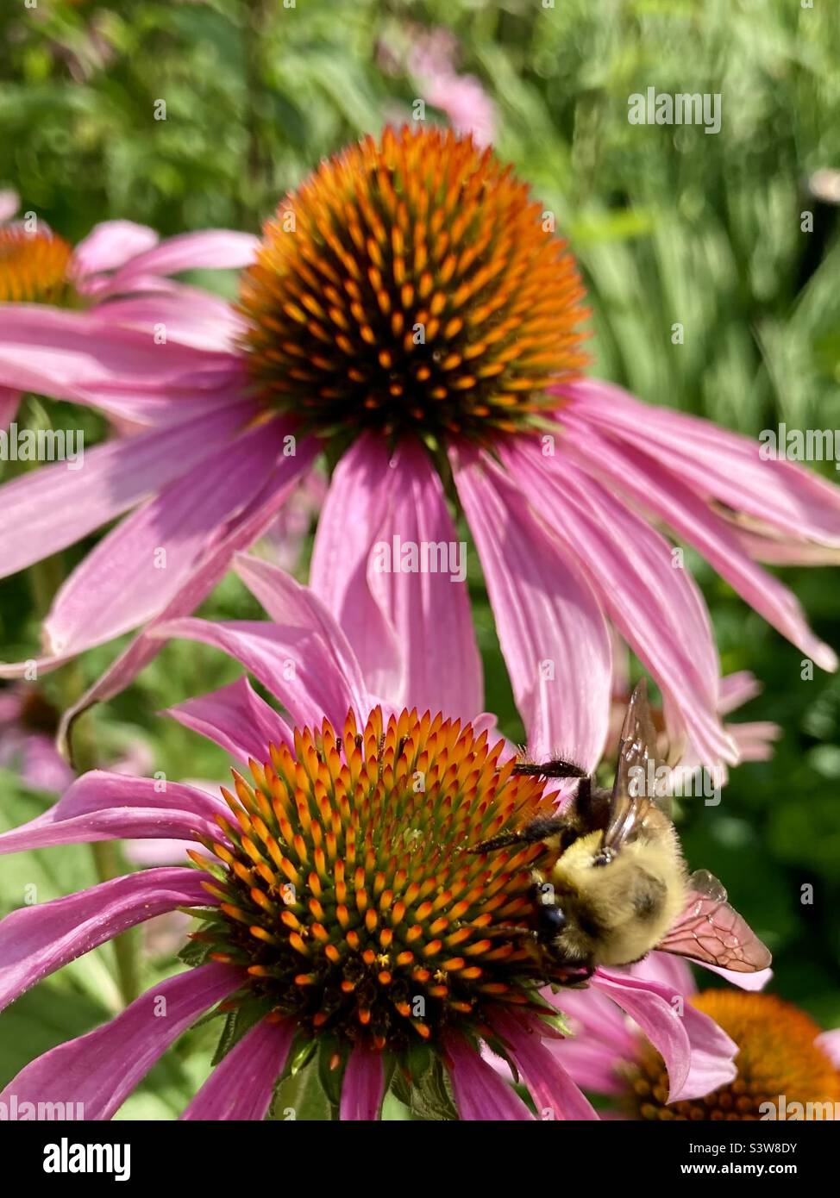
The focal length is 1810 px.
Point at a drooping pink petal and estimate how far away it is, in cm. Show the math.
Position in the image: (541, 618)
Edge pixels: (468, 451), (593, 767)
Span in the image = √((593 - 468)² + (767 - 451)²) = 340 px
Actual span ≈ 3.0 cm
Depth = focal length × actual span / span in the image = 1810 × 3.0 / 340 = 16.0 cm
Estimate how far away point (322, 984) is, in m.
0.125
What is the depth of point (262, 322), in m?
0.176
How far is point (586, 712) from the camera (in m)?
0.153
